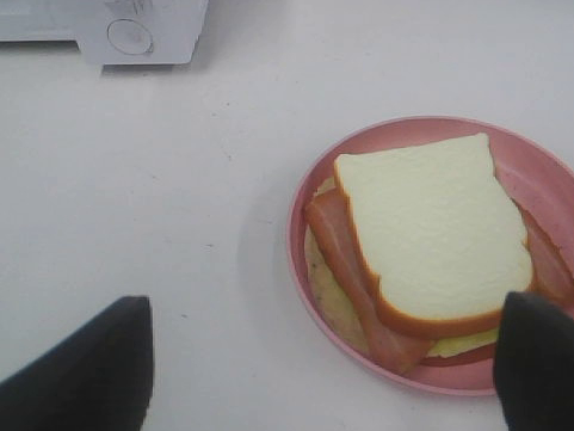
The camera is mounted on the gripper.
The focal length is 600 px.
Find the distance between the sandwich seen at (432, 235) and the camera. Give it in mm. 358
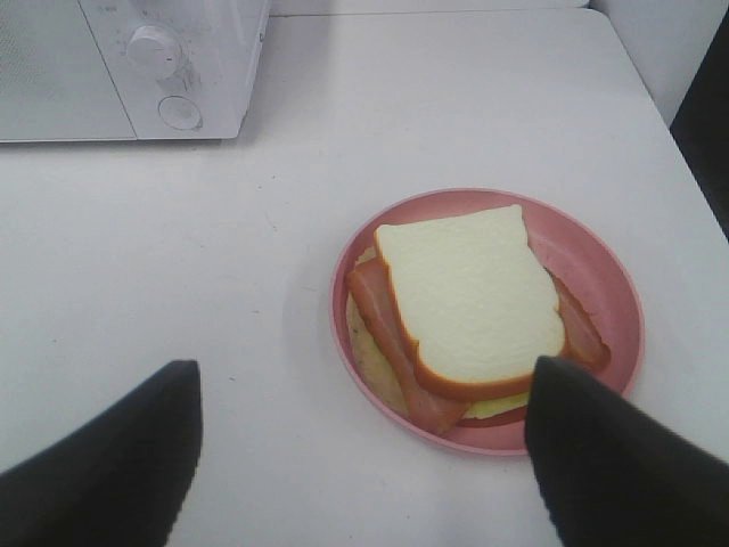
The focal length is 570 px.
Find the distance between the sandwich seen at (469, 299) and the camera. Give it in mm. 362
